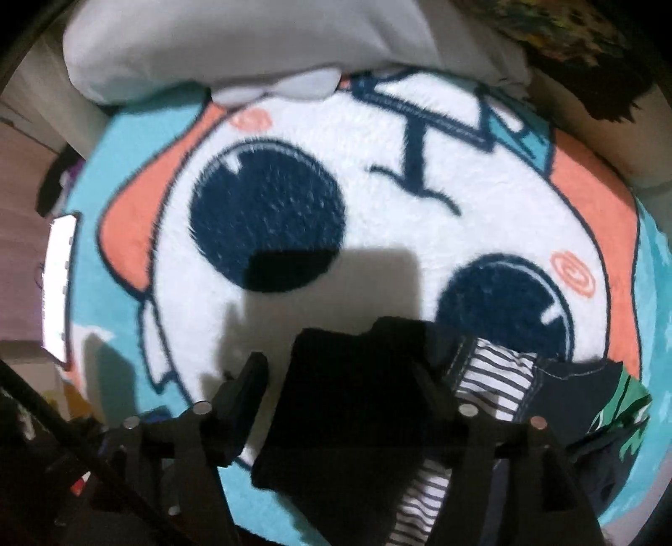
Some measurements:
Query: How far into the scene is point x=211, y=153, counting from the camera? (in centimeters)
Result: about 11.5 centimetres
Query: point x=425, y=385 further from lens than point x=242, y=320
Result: no
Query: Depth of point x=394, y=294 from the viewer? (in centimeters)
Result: about 10.4 centimetres
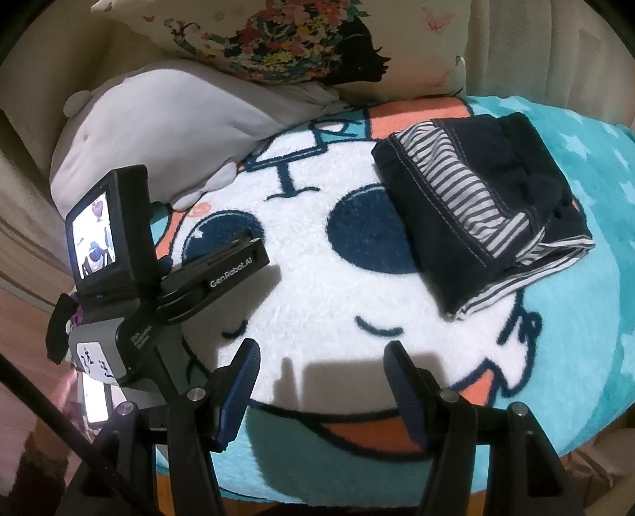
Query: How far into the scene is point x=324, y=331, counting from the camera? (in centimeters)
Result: about 17.0 centimetres
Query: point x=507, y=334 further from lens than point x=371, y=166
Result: no
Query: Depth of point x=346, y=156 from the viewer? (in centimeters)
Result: about 24.5 centimetres
